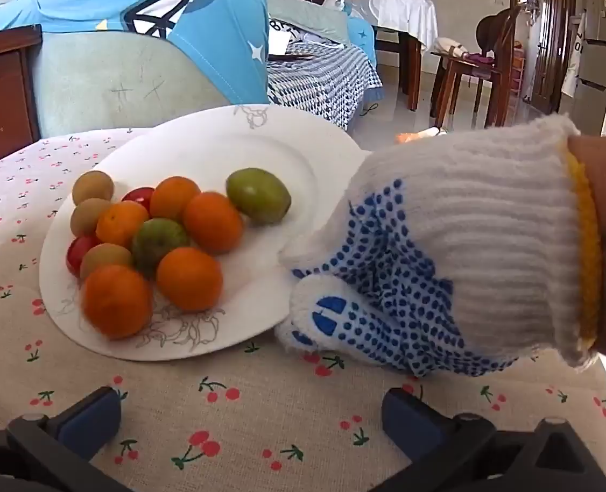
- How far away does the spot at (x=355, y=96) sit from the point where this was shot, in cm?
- Its depth is about 142.7 cm.
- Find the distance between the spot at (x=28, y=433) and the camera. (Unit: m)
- Roughly 0.064 m.
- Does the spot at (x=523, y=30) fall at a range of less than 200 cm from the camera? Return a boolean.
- False
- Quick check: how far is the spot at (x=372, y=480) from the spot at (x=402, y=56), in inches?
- Just about 117.7 in.
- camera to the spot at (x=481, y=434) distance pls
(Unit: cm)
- Somewhere near 7.5 cm.
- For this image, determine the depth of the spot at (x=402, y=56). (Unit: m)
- 2.626 m.
